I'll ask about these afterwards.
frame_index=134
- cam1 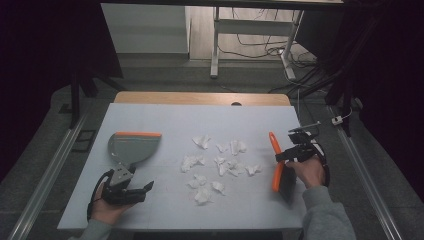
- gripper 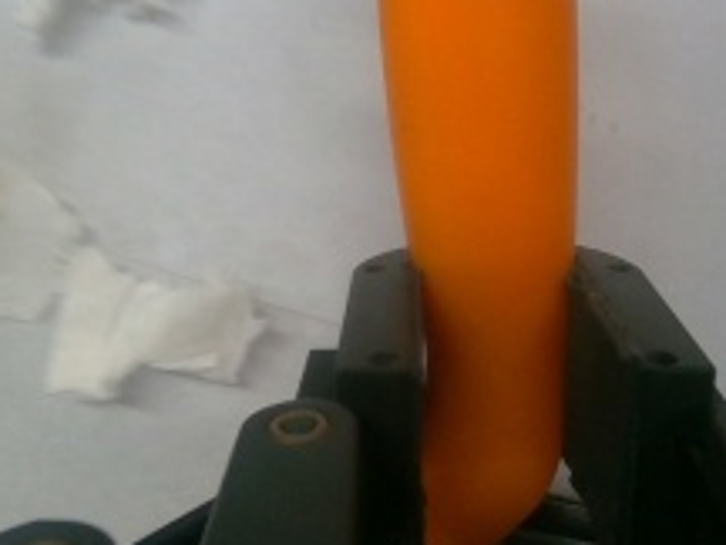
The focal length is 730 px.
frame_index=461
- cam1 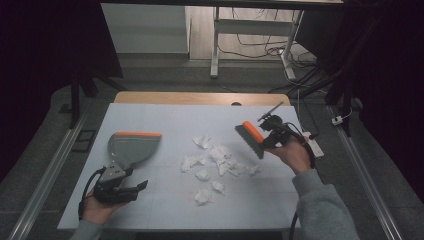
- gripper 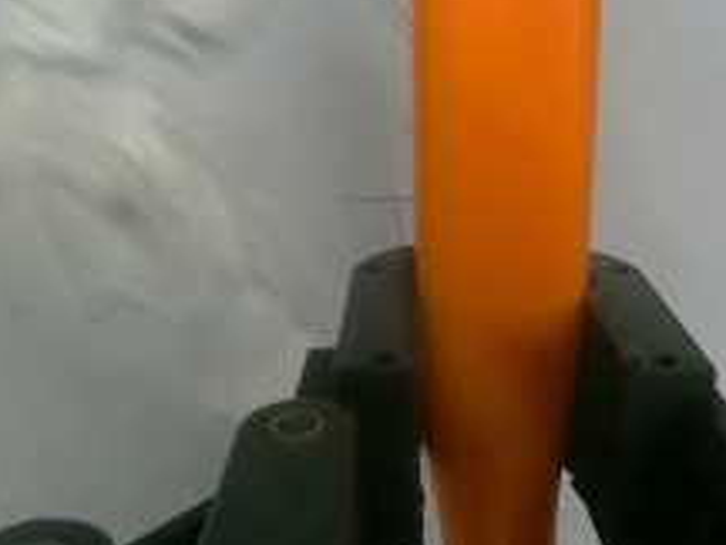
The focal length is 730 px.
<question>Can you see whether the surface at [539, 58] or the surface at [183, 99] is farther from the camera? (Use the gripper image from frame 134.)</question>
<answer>The surface at [183, 99] is the more distant one.</answer>
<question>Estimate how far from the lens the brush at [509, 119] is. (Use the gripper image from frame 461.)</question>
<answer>About 8.1 centimeters.</answer>
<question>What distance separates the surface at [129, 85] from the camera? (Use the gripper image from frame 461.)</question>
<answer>Roughly 20.4 centimeters.</answer>
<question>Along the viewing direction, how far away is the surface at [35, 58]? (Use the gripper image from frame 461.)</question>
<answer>It's roughly 20.4 centimeters from the lens.</answer>
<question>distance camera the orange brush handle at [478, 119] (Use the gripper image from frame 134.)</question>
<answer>Looks like 8.4 centimeters.</answer>
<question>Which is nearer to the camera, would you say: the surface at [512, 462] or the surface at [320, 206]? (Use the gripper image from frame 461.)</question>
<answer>The surface at [512, 462] is the nearer one.</answer>
